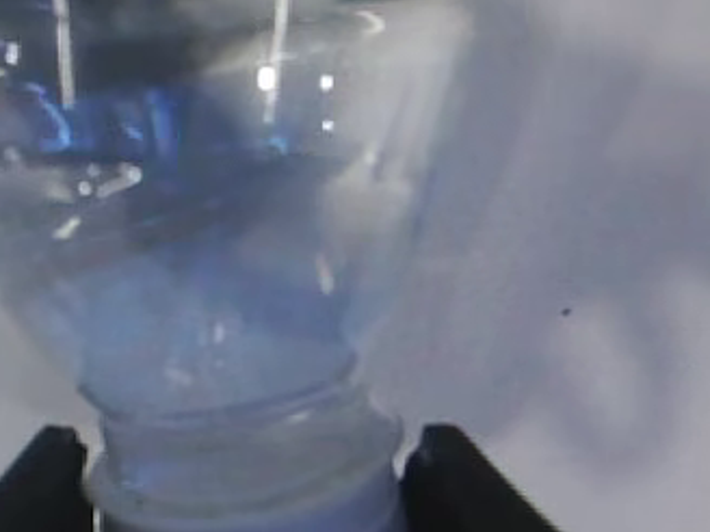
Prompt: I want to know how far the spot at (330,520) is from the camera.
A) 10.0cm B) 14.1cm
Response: A) 10.0cm

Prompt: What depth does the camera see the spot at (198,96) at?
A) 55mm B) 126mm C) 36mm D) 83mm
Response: B) 126mm

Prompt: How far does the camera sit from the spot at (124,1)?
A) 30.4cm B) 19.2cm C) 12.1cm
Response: C) 12.1cm

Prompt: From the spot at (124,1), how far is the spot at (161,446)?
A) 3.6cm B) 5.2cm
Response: B) 5.2cm

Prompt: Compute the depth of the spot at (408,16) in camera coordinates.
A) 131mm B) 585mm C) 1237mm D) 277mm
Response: A) 131mm

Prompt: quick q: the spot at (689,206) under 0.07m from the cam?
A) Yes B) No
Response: B) No

